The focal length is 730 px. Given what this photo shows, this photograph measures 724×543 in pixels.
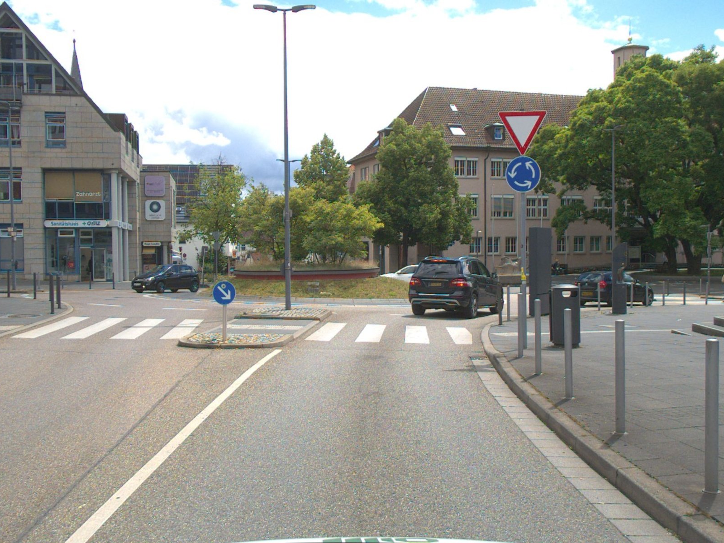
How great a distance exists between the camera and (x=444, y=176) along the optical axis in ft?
187

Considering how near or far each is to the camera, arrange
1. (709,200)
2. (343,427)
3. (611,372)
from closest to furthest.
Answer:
(343,427), (611,372), (709,200)

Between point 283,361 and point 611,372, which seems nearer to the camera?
point 611,372

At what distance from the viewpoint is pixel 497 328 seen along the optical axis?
17.9 metres

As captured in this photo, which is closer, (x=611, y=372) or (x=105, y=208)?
(x=611, y=372)

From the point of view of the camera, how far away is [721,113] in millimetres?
50836

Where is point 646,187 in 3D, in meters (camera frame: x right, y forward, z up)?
(23.24, 60.38, 6.58)

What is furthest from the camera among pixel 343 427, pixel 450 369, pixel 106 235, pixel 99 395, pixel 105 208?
pixel 106 235

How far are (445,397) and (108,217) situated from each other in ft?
140

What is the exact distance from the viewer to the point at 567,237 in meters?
71.9

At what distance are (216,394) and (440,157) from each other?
4945 cm

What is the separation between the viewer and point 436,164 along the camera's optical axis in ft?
189

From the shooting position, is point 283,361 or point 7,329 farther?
point 7,329

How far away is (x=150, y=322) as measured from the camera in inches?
718

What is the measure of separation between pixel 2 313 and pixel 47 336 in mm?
6253

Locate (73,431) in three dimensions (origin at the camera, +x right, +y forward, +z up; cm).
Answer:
(-269, 674, -142)

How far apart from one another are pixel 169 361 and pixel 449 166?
48.7 m

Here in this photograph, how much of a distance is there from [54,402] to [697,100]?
173 feet

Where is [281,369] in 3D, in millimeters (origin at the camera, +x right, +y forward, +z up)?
(-1157, 10507, -1344)

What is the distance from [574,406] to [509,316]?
15415 millimetres

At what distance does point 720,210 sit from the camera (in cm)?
5308

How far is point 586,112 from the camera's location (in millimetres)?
54765

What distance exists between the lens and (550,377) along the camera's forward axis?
9183 mm
